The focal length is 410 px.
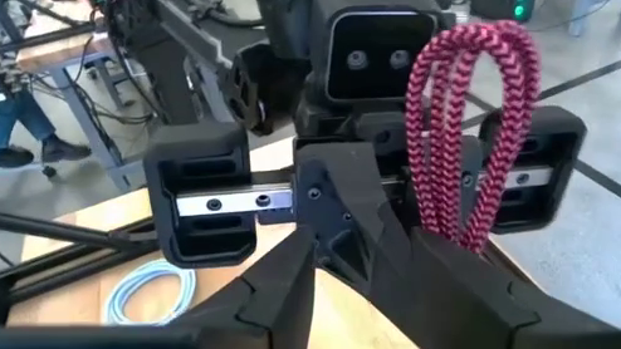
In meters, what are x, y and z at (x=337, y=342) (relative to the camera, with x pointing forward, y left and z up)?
(0.554, -0.037, -0.228)

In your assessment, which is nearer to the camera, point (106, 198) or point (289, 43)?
point (289, 43)

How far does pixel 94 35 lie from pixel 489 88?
7.247 ft

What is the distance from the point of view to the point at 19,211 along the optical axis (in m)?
2.187

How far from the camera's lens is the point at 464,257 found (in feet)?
0.273

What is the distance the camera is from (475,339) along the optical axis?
70 millimetres

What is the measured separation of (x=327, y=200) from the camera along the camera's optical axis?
165 mm

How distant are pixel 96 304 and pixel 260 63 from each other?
1.888 ft

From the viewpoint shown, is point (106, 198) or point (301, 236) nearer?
point (301, 236)

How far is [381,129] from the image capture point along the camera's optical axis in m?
0.172

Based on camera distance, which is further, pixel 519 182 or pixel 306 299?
pixel 519 182

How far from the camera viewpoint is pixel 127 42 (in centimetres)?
44.6

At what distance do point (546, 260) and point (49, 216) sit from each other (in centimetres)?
231.8

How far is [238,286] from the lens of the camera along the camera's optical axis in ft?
0.233

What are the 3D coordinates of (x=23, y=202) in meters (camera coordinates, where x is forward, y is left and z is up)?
(2.241, 1.538, -0.152)

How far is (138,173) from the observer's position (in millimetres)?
2087

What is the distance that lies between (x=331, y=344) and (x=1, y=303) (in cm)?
54.3
